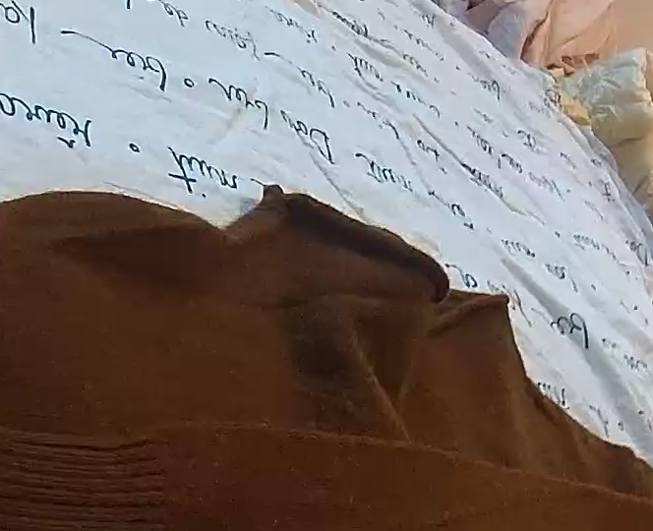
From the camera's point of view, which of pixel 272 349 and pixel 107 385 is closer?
pixel 107 385

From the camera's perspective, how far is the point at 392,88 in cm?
52.8

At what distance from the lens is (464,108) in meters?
0.627

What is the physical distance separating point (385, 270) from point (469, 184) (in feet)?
0.873

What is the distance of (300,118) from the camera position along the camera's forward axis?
381mm

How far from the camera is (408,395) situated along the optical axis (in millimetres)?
275

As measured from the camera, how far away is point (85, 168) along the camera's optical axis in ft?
0.770

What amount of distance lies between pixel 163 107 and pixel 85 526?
0.202 meters

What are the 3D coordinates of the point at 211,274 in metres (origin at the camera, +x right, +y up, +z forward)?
(-0.037, -0.003, 0.236)

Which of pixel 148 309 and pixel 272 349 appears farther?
pixel 272 349

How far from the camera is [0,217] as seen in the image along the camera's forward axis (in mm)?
177

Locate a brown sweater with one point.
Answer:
(180,406)

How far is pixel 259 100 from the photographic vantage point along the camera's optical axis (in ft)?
1.183

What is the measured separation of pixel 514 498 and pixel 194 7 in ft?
0.980

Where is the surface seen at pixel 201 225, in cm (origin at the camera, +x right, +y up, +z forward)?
(-3.9, 1.3, 23.1)

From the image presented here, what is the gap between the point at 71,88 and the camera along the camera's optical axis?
26.2 cm

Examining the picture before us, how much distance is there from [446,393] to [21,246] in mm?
186
